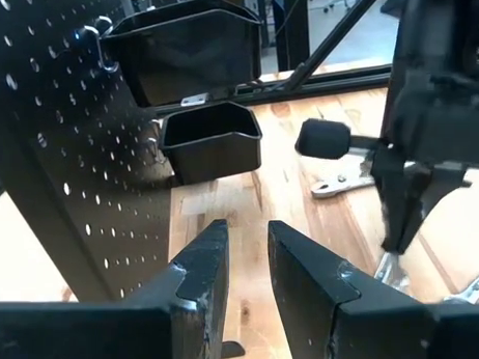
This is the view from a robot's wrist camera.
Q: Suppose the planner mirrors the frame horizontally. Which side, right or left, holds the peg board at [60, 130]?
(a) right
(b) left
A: a
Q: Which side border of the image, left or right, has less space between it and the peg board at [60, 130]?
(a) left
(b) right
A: a
